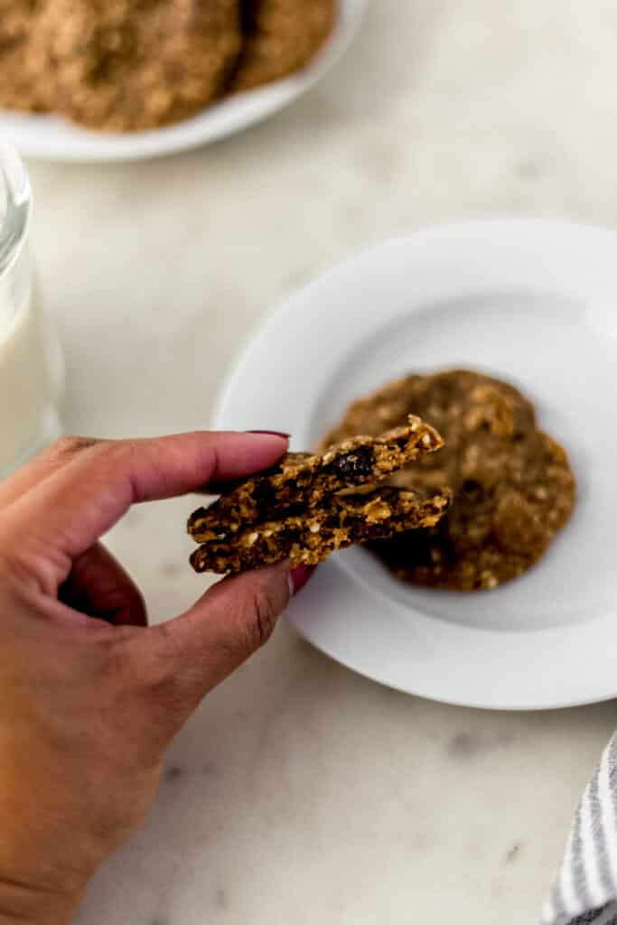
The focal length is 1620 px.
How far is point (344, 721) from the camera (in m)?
0.441
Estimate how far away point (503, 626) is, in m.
0.438
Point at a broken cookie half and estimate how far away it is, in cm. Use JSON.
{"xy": [318, 504], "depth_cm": 41.0}
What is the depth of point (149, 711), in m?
0.381
